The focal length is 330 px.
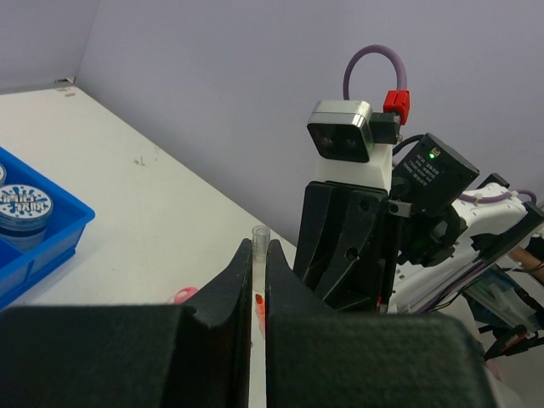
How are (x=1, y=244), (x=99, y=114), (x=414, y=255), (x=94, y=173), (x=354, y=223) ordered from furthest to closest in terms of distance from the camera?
1. (x=99, y=114)
2. (x=94, y=173)
3. (x=1, y=244)
4. (x=414, y=255)
5. (x=354, y=223)

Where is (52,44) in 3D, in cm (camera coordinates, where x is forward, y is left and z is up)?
(69.4, 47.7, 34.3)

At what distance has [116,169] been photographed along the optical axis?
651mm

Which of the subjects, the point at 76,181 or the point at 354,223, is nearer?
the point at 354,223

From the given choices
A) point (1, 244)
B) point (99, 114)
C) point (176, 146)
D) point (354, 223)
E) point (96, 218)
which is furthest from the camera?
point (176, 146)

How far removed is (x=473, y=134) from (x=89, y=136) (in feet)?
2.580

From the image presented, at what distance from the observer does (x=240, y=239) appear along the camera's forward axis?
71.4 centimetres

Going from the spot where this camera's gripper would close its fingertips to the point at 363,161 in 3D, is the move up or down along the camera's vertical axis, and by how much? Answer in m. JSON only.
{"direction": "up", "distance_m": 0.057}

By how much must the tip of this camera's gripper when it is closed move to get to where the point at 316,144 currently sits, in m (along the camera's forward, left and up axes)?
(0.098, -0.037, 0.070)

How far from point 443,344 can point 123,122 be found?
869mm

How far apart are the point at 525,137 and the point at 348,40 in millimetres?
400

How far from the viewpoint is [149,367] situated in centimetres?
3.0

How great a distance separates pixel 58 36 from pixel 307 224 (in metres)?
0.761

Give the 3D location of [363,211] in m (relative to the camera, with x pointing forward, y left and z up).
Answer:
(0.222, -0.058, -0.003)

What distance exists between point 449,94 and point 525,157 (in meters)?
0.204

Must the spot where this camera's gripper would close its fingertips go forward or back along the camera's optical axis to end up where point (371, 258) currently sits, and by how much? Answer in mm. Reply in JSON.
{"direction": "forward", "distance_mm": 82}

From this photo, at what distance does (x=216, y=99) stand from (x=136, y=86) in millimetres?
206

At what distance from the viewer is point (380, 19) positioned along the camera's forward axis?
2.056 feet

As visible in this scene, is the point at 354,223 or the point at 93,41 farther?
the point at 93,41

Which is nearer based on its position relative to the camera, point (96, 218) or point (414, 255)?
point (414, 255)

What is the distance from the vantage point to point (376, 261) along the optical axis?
23.2 centimetres

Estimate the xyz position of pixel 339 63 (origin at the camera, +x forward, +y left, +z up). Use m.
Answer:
(0.674, -0.127, 0.293)

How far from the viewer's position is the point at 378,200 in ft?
0.710

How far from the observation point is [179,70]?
2.471 ft

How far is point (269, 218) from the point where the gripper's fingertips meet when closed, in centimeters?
70.4

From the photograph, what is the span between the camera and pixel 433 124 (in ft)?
2.224

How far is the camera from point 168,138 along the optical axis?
82.8 cm
